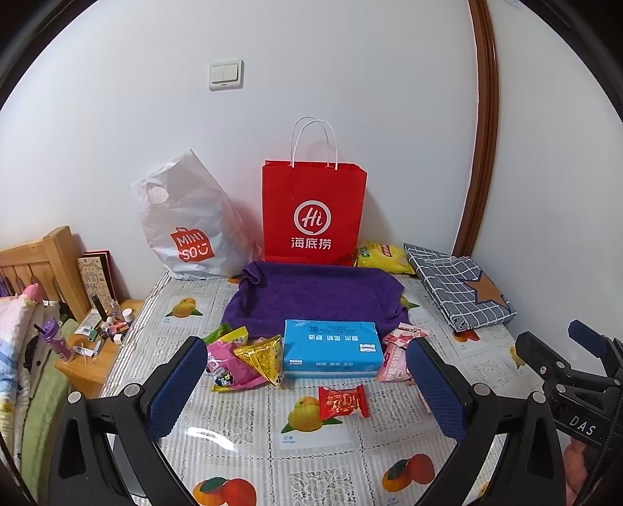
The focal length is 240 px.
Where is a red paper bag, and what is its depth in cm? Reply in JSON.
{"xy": [313, 212], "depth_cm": 52.6}
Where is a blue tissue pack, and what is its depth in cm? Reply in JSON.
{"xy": [331, 350], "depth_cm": 34.1}
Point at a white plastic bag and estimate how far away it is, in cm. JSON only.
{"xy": [187, 230], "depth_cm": 46.8}
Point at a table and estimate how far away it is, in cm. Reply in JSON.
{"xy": [253, 435], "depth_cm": 26.2}
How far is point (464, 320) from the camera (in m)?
0.443
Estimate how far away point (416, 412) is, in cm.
29.8
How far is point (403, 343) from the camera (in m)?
0.345
